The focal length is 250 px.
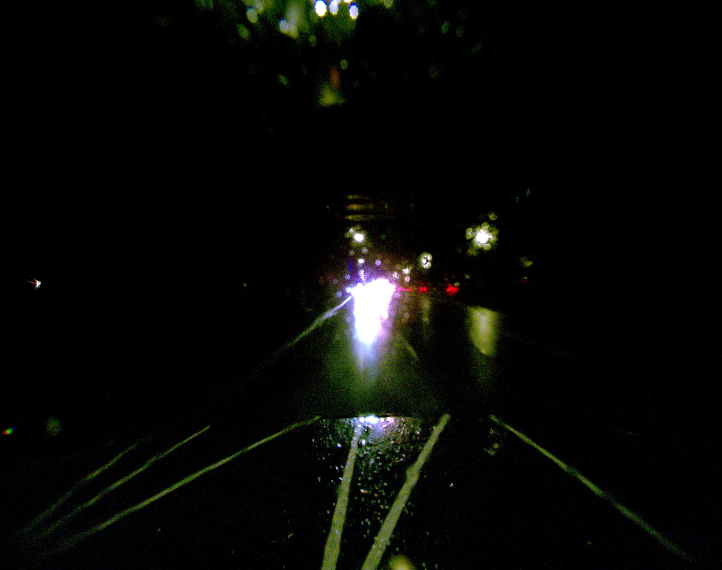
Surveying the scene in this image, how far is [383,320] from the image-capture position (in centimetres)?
1204

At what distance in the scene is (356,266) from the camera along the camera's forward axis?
5914cm

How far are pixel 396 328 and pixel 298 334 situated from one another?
3764 mm

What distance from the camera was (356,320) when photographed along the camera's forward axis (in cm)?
1206

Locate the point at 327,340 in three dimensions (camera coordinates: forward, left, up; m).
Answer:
(7.73, 1.05, -1.60)

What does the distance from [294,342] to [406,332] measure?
3912mm

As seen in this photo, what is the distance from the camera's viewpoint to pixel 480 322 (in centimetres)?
1033

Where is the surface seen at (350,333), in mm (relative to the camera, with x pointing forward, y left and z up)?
(8752, 415, -1566)

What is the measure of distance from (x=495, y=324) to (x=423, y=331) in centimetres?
313

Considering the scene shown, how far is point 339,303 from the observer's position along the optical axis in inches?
854

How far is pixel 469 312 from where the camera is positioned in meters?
14.2

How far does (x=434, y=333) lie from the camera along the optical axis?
8.50m

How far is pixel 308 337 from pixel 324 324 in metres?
2.94

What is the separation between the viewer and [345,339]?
7.79m

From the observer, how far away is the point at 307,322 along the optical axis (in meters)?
10.1

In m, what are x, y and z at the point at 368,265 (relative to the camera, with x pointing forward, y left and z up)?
(57.65, -1.27, 5.19)
